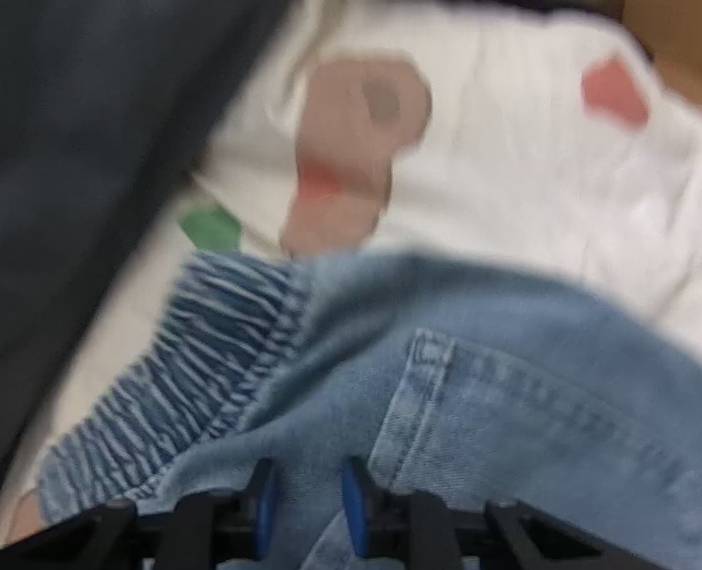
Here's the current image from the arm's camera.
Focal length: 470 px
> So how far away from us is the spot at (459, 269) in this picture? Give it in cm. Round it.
17 cm.
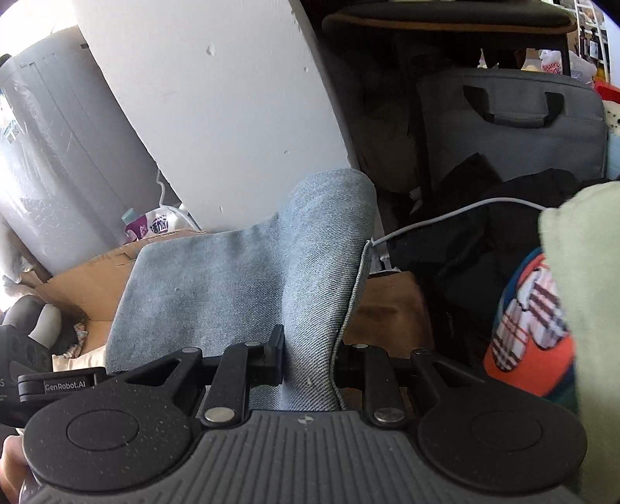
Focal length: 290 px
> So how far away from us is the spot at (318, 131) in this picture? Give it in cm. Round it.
30 cm.
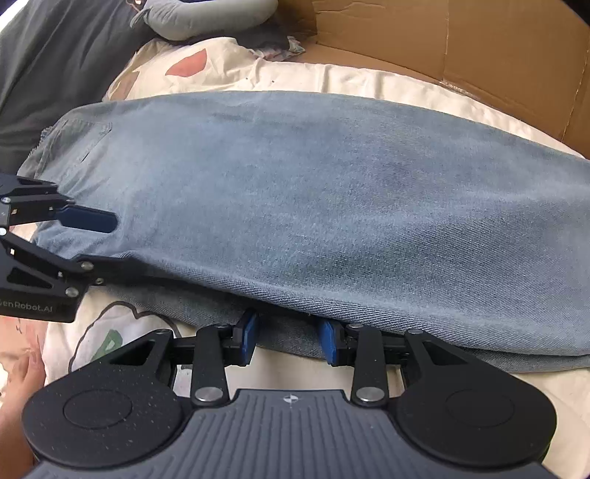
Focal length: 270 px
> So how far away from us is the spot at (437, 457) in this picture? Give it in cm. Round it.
3 cm.
